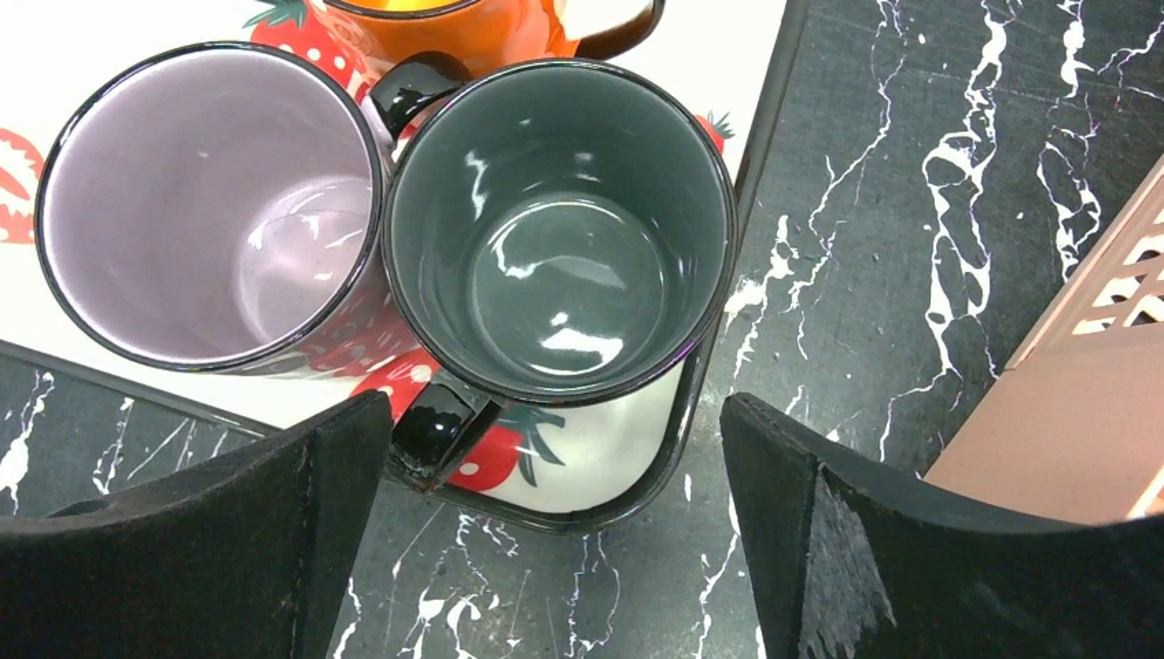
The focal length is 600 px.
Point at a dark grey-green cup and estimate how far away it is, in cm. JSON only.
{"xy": [559, 243], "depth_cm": 17.6}
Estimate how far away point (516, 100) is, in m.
0.152
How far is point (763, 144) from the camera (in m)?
0.234
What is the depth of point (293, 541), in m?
0.099
